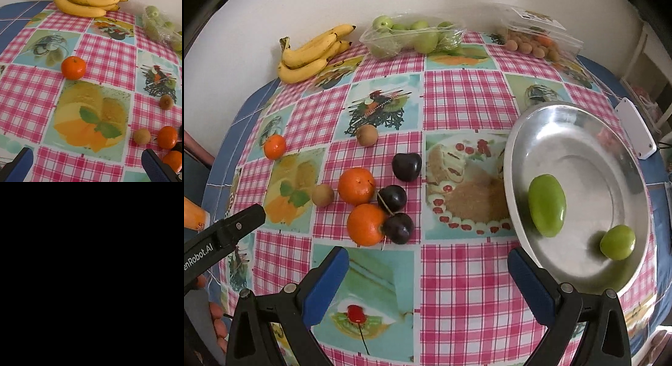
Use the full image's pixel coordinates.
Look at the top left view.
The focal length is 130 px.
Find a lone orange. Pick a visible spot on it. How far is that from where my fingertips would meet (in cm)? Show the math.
Where the fingertips would meet: at (85, 144), depth ~ 13.1 cm
Lone orange: at (73, 67), depth ~ 18.4 cm
Forward = object depth - fingertip depth = 18.4 - 13.1 = 5.3 cm
Right of the fingertips ~ -1.8 cm
Down from the fingertips ~ -9.7 cm
Total distance = sqrt(forward**2 + right**2 + down**2) = sqrt(5.3**2 + (-1.8)**2 + (-9.7)**2) = 11.2 cm
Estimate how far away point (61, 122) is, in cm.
18.3
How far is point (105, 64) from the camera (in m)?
0.228
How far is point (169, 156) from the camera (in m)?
0.152
